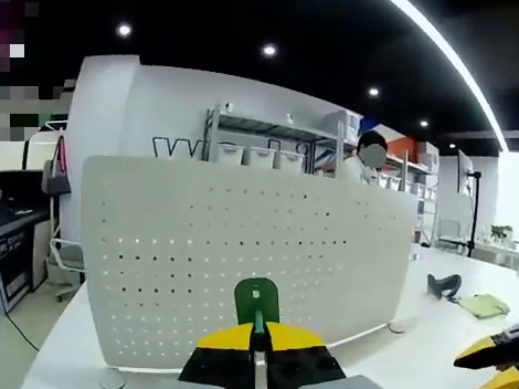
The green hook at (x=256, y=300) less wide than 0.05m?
yes
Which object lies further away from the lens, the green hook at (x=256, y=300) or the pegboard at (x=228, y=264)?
pegboard
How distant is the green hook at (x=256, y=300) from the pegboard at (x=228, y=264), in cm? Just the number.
24
